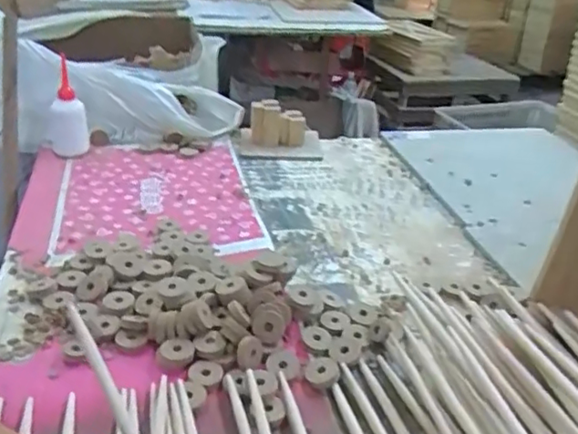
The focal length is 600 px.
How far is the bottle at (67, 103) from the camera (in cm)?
109.5
